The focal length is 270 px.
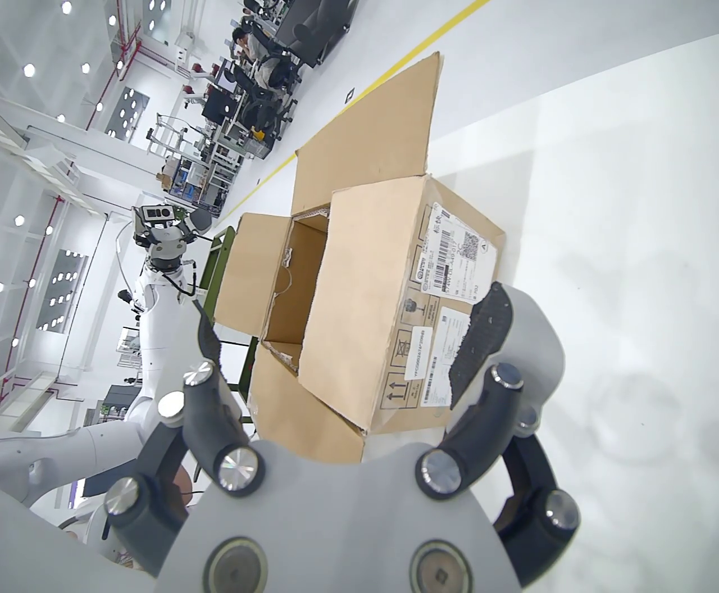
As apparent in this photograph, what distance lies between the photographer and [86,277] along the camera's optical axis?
5.13m

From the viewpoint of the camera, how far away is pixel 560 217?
0.28 metres

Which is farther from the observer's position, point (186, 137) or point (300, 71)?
point (186, 137)

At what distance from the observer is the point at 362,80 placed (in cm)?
218.6

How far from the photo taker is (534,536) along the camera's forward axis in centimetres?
5.2

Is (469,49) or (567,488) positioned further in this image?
(469,49)

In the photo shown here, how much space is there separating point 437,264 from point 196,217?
0.53 m

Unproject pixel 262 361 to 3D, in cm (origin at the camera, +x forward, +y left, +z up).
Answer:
(43.4, 14.5, -12.7)

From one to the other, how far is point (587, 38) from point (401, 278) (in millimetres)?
1341

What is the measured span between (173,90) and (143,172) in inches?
79.04

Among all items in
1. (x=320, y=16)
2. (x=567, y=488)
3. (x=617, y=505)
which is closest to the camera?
(x=617, y=505)

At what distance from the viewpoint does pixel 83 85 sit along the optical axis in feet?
14.67

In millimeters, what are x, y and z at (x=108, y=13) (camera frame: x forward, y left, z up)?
(4126, 4353, 4844)

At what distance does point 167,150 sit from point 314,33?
3636mm

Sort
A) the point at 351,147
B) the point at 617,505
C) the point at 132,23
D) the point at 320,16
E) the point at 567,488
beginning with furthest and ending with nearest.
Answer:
the point at 132,23
the point at 320,16
the point at 351,147
the point at 567,488
the point at 617,505

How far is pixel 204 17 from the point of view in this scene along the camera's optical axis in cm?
438.2

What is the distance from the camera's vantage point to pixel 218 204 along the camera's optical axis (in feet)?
16.55

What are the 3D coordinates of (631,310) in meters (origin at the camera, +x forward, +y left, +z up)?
(0.214, -0.245, -0.024)

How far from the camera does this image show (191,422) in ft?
0.22

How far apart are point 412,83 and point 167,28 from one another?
7.53 m

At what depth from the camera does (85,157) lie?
427.9cm

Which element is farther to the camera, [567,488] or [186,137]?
[186,137]

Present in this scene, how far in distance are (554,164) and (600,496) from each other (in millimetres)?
334
